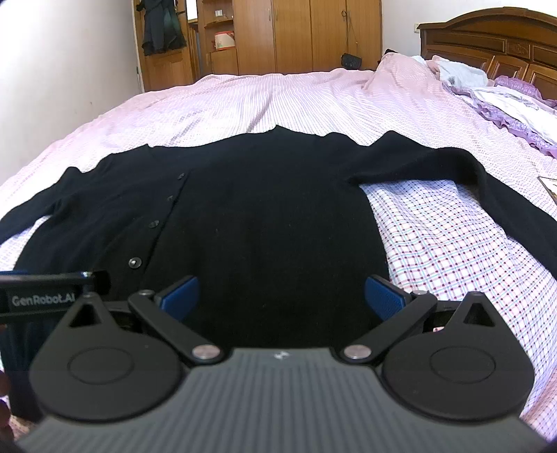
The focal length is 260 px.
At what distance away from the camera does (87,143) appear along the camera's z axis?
0.571 meters

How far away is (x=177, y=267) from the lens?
20.0 centimetres

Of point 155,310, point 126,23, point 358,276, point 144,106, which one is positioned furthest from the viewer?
point 126,23

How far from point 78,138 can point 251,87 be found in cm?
70.9

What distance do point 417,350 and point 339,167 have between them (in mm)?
268

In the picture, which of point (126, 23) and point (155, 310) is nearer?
point (155, 310)

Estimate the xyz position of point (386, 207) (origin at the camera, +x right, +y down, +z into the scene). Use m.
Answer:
(0.104, -0.009, 0.249)

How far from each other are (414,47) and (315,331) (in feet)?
7.750

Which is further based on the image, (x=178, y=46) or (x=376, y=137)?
(x=178, y=46)

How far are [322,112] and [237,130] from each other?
211 millimetres

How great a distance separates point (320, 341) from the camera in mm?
146

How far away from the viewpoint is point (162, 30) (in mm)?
2031

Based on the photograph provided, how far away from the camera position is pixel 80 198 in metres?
0.291

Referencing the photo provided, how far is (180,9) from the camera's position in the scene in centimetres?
205.5

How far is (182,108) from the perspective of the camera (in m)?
0.735

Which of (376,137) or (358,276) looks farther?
(376,137)

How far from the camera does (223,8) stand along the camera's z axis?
222.0cm

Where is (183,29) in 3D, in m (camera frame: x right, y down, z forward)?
(-1.178, -2.174, 2.220)

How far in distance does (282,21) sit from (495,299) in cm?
278.7

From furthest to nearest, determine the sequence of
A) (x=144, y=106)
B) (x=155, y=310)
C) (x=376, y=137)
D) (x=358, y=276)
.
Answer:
(x=144, y=106)
(x=376, y=137)
(x=358, y=276)
(x=155, y=310)

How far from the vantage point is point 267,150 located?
37.4 cm

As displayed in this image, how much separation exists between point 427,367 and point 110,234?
0.303 meters

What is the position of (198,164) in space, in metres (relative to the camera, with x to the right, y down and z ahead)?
(-0.125, -0.075, 0.352)
